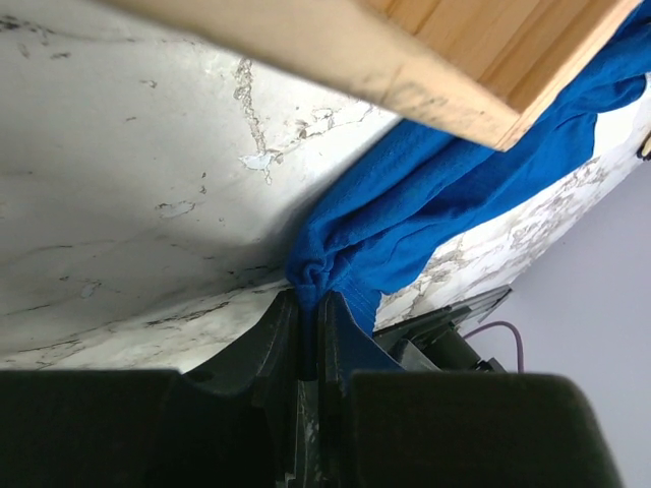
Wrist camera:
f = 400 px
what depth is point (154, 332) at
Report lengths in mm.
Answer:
133mm.
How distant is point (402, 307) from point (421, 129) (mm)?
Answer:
223mm.
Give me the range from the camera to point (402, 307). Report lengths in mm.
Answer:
329mm.
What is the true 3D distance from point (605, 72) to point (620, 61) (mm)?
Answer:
6mm.
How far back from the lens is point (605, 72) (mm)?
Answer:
132mm.
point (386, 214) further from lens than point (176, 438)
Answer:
Yes.
